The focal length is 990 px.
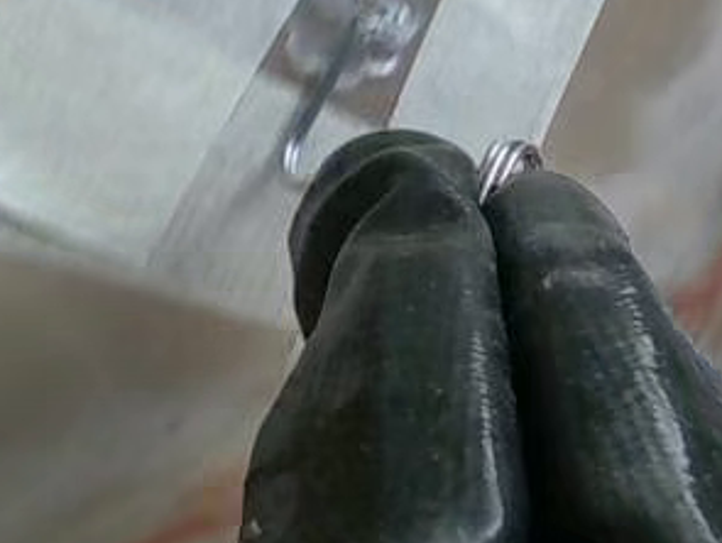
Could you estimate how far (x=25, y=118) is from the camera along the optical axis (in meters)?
0.12

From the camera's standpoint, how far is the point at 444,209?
0.08 m

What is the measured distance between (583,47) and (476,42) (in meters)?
0.03

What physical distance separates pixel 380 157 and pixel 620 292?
0.04 m

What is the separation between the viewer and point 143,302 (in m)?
0.14

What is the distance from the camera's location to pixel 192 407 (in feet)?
0.50

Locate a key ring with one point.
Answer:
(507, 150)

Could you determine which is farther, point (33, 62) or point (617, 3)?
point (617, 3)

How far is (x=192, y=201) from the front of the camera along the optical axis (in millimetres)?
133

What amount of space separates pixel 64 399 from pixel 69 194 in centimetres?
3.1

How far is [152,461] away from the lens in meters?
0.15

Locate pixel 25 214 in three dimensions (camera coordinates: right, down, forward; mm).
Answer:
(-42, -7, 121)

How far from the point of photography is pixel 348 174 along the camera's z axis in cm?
11.1

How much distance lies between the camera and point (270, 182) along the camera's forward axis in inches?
5.49

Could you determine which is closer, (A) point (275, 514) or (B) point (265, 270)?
(A) point (275, 514)

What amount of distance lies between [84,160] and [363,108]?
0.04 m

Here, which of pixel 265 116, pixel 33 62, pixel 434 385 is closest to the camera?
pixel 434 385

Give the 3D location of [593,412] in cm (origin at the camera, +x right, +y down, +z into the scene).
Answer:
(1.4, 0.9, 6.1)
